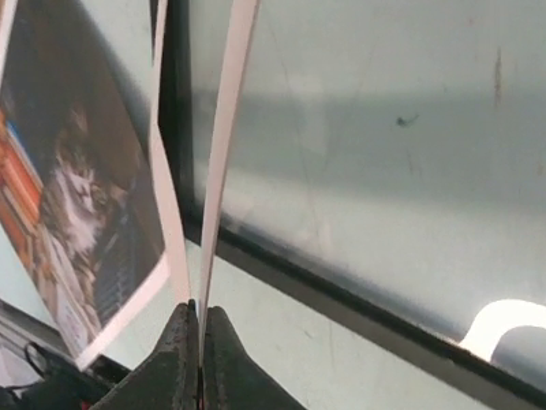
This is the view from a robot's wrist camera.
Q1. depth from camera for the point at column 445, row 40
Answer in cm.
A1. 26.1 cm

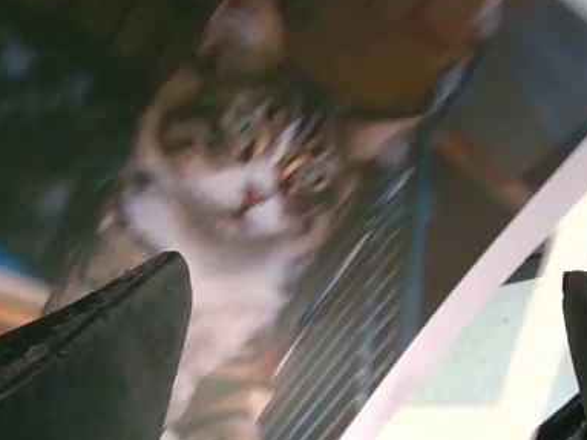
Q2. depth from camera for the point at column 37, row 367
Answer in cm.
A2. 9.6 cm

